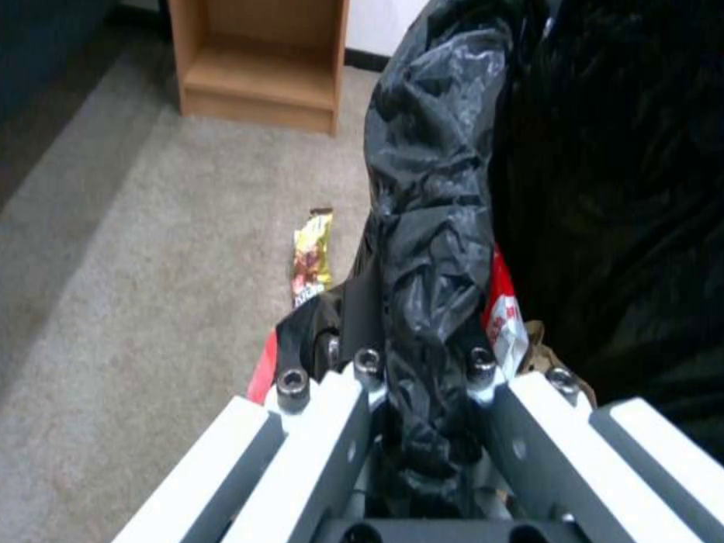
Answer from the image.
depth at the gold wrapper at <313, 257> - 70.1 centimeters
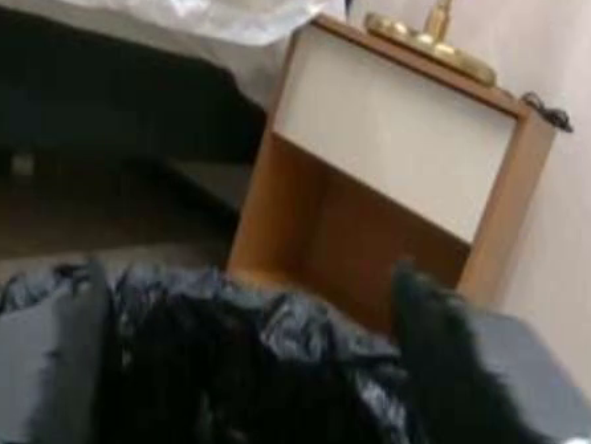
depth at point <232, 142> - 118.5 centimeters
